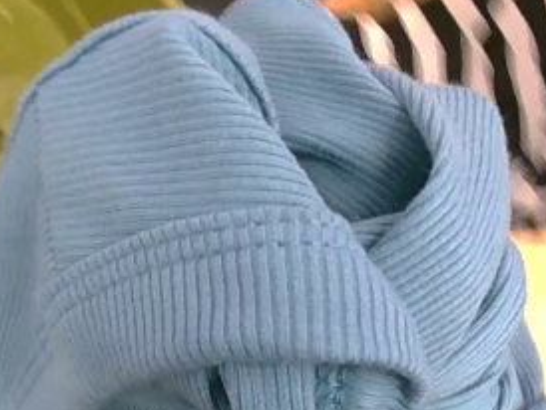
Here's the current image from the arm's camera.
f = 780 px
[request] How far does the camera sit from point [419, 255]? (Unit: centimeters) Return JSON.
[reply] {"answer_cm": 12.7}
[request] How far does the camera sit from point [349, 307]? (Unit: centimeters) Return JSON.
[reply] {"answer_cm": 10.5}
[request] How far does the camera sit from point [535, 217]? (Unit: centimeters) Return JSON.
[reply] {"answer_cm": 42.0}
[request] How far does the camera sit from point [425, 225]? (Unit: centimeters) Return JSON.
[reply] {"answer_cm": 12.8}
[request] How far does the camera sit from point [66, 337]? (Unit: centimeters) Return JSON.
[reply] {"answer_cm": 11.8}
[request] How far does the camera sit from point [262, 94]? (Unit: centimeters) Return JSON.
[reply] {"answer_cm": 13.5}
